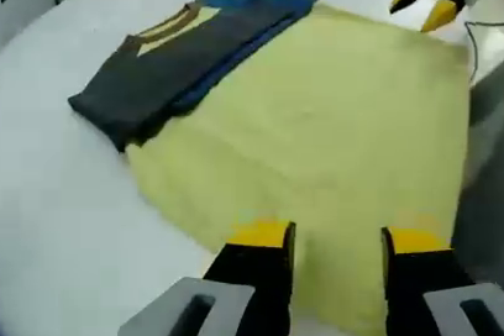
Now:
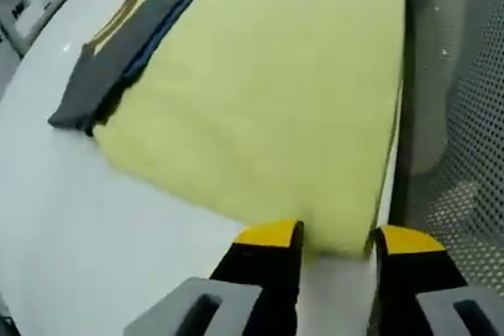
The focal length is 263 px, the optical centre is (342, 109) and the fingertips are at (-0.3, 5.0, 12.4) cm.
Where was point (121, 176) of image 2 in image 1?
[148, 208]
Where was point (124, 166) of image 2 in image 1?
[154, 201]
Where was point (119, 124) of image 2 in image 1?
[157, 152]
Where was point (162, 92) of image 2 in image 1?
[213, 135]
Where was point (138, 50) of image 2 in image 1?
[196, 79]
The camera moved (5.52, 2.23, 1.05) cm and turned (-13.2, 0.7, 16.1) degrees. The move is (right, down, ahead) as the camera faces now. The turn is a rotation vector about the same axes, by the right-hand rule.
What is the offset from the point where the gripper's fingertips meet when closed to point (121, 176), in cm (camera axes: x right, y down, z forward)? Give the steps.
Same point in image 1: (148, 208)
Lens distortion: too large to triangulate
Depth ≈ 14.4 cm
Right of the camera ≈ -17.0 cm
Down from the camera ≈ 5.2 cm
Offset = (right, down, depth) − fingertips = (-17.0, 5.2, 14.4) − (-0.3, 5.0, 12.4) = (-16.7, 0.2, 2.0) cm
Between the fingers? no
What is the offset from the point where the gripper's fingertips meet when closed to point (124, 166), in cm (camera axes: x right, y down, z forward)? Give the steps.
Same point in image 1: (154, 201)
Lens distortion: too large to triangulate
Depth ≈ 14.8 cm
Right of the camera ≈ -17.0 cm
Down from the camera ≈ 4.4 cm
Offset = (right, down, depth) − fingertips = (-17.0, 4.4, 14.8) − (-0.3, 5.0, 12.4) = (-16.7, -0.6, 2.4) cm
Between the fingers? no
